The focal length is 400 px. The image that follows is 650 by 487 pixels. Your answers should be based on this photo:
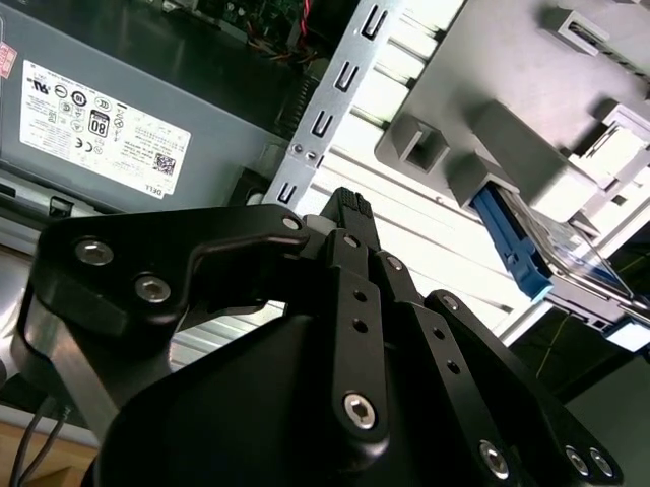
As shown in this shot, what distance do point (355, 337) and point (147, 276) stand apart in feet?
0.136

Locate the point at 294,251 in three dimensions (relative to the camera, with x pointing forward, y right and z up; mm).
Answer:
(112, -8, -3)

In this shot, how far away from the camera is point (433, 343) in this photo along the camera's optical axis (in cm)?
8.9

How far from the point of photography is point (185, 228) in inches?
3.59

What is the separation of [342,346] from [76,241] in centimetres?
5.3

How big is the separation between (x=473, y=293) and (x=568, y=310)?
0.199 m

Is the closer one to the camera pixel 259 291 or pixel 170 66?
pixel 259 291

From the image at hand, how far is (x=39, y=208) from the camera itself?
0.683 ft

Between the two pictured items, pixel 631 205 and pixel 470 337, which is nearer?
pixel 470 337

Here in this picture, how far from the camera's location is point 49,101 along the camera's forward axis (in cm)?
18.7

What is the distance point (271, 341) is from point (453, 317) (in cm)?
5.7

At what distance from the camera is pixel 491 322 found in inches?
18.65

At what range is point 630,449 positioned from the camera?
1567 millimetres

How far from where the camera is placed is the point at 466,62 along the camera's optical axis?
31.3cm

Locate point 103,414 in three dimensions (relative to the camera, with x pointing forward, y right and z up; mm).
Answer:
(63, -35, -28)

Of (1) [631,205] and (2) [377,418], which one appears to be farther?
(1) [631,205]

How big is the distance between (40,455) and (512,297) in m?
0.607

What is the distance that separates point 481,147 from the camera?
350mm

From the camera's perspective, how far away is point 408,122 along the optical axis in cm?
33.0

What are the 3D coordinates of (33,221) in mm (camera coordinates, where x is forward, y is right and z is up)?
(212, -155, 11)

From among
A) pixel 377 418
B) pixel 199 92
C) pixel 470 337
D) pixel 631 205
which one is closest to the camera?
pixel 377 418

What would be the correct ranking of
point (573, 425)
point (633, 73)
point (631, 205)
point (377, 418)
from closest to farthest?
point (377, 418) < point (573, 425) < point (633, 73) < point (631, 205)

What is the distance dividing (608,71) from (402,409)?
35.3 cm
